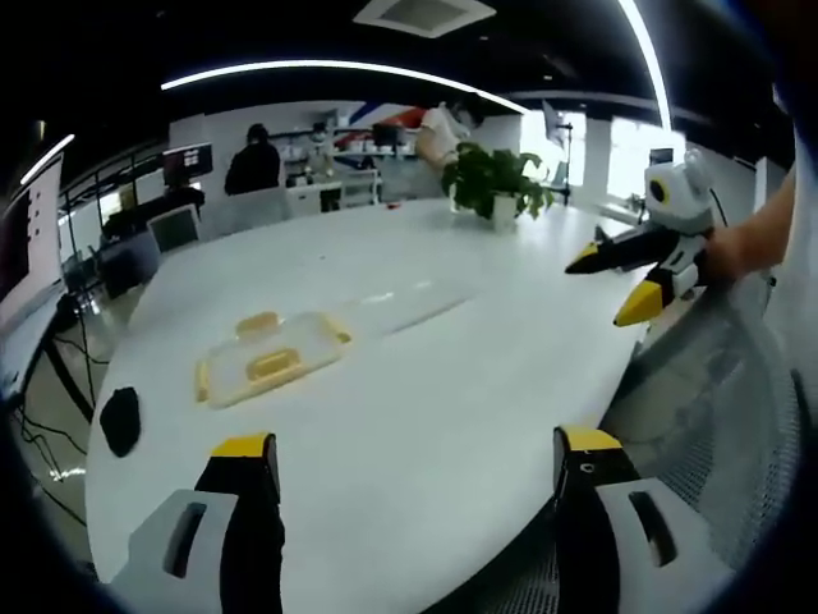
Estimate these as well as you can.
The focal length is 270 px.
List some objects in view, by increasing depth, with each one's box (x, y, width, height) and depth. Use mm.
- clear plastic container: [197, 313, 153, 95]; 240 mm
- green potted plant: [442, 142, 111, 90]; 744 mm
- gray mesh chair: [201, 188, 90, 52]; 954 mm
- computer monitor: [372, 124, 33, 23]; 3598 mm

